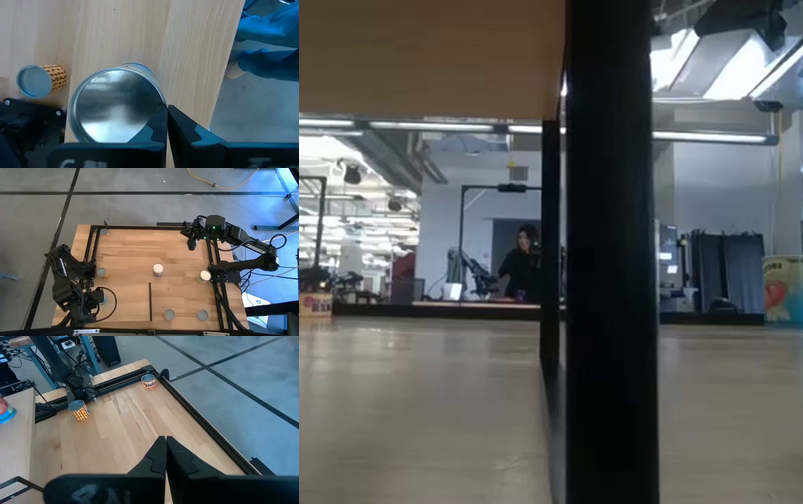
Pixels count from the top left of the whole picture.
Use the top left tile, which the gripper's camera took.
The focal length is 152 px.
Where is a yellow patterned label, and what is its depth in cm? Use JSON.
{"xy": [57, 78], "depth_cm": 30.7}
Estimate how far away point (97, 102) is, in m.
0.123
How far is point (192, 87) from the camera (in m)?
0.203
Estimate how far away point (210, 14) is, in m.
0.187
